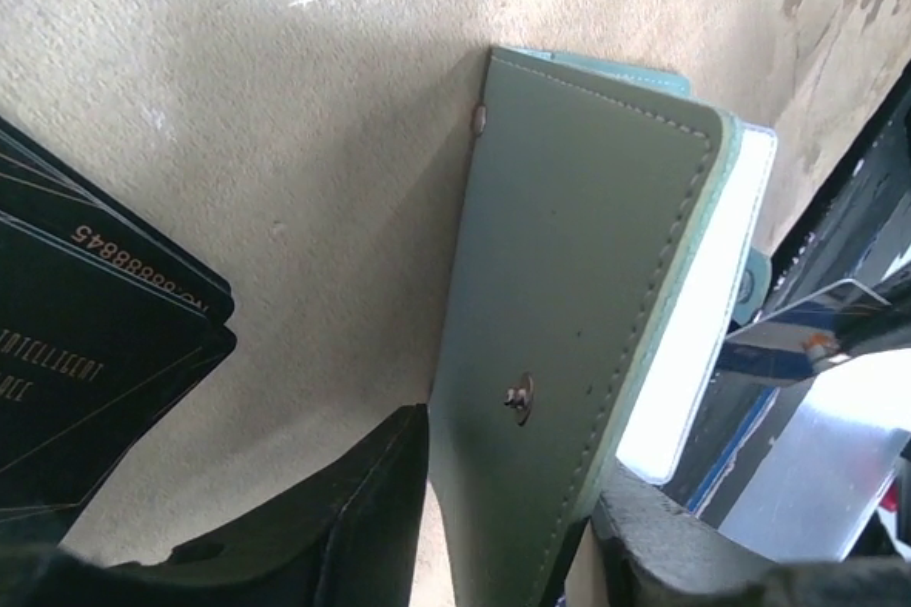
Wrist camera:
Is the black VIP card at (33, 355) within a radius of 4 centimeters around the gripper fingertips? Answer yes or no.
No.

